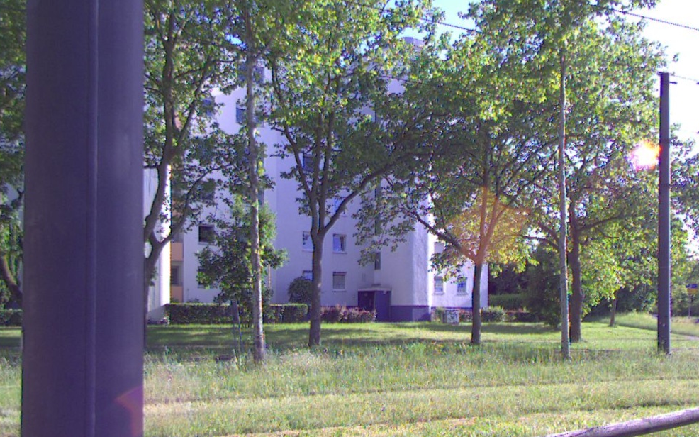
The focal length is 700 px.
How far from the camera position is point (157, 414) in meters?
7.77

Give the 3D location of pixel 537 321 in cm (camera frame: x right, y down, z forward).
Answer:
(1313, 695, 4809)

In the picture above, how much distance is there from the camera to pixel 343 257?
53.3m

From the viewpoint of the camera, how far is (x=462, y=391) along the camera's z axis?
10.2m

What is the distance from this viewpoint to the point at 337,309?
4644 centimetres

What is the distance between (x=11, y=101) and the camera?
73.7 inches

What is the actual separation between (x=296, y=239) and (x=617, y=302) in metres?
33.7

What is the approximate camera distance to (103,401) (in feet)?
31.2

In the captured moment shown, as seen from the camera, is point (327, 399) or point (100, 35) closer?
point (100, 35)

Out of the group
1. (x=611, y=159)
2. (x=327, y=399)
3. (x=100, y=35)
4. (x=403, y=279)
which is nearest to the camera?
(x=100, y=35)

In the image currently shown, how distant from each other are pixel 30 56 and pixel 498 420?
738 centimetres

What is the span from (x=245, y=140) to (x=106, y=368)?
5365 mm

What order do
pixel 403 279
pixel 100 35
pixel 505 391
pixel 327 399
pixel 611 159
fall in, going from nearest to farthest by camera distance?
pixel 100 35
pixel 327 399
pixel 505 391
pixel 611 159
pixel 403 279

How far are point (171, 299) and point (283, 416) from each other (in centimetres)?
3357

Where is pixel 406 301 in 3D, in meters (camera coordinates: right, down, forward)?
(4.21, 5.91, 51.18)

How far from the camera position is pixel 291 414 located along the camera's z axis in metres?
8.30

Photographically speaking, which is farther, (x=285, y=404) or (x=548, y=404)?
(x=548, y=404)

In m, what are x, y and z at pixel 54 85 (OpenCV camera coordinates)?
(-0.77, -0.33, 1.89)

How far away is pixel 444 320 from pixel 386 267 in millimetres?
8791

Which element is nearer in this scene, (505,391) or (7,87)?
(7,87)

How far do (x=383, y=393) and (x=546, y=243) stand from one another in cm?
3334

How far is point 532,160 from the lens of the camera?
101ft

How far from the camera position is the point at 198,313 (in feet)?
135
